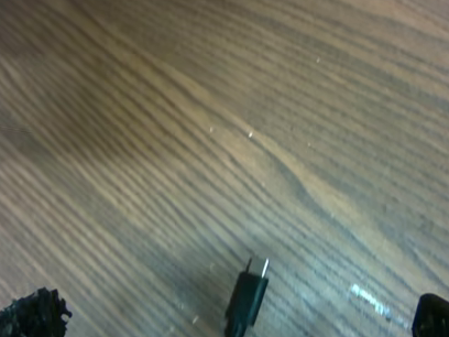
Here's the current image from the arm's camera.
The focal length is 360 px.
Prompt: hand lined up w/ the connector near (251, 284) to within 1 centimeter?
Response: No

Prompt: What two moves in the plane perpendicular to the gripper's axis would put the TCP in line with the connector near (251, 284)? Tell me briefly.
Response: You'd move 4 millimeters right and 30 millimeters down.

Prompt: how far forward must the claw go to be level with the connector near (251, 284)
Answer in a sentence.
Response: Projected onto the approach axis, the distance from the fingertips to the connector near (251, 284) comes to 46 millimeters.

